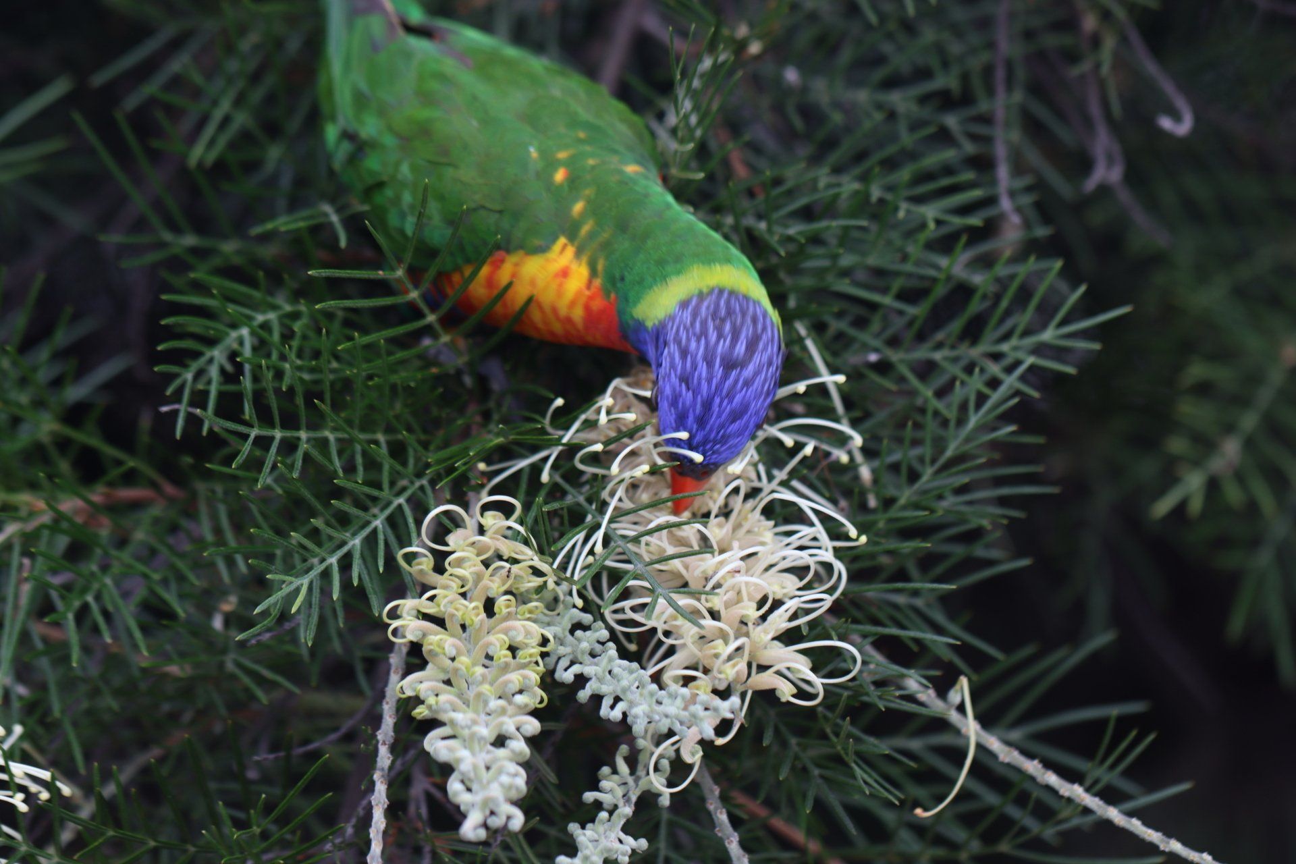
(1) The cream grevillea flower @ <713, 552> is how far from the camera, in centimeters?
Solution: 36
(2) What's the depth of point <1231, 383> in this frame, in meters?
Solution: 0.54
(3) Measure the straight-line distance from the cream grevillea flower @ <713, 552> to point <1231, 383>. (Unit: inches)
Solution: 11
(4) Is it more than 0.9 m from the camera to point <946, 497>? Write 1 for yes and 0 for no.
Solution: 0
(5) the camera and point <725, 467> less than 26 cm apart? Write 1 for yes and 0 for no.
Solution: 0
